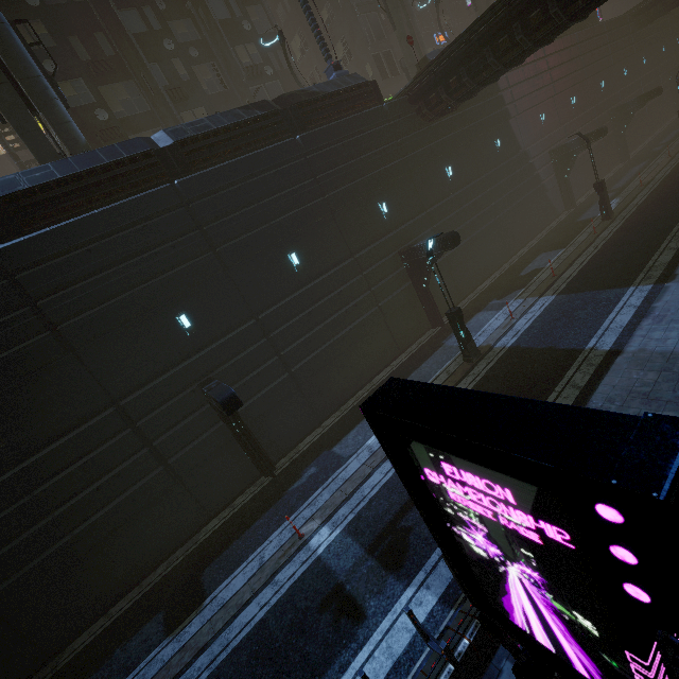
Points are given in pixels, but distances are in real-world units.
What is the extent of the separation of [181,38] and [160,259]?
69.5ft

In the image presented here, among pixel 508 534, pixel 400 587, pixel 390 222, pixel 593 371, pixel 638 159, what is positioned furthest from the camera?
pixel 638 159

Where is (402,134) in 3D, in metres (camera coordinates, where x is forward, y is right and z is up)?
(18.69, 3.47, 11.30)

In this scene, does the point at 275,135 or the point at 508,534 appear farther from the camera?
the point at 275,135

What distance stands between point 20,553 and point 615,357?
19.9 metres

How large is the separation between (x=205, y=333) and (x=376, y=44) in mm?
31349

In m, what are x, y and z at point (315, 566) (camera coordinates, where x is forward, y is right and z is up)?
(9.43, -0.66, -6.29)

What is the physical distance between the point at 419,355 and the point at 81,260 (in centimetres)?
1467

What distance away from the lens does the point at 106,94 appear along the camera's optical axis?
69.5ft

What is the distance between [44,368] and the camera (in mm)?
11102

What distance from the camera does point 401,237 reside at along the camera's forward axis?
18.7 meters

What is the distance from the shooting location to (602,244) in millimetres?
18734

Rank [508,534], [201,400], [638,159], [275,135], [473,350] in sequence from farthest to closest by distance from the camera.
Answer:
[638,159]
[275,135]
[473,350]
[201,400]
[508,534]

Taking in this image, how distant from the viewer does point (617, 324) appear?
12227 millimetres

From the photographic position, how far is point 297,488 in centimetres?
1284

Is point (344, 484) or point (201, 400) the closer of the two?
point (344, 484)

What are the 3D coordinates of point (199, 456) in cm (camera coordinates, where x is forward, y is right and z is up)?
(1339, -550, -462)

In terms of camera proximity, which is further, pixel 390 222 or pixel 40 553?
pixel 390 222

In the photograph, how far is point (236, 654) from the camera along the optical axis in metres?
8.31

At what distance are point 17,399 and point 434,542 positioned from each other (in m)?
13.2

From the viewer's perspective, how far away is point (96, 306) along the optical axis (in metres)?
11.8

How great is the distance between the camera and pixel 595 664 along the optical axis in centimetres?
292

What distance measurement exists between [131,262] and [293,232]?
6.63 m
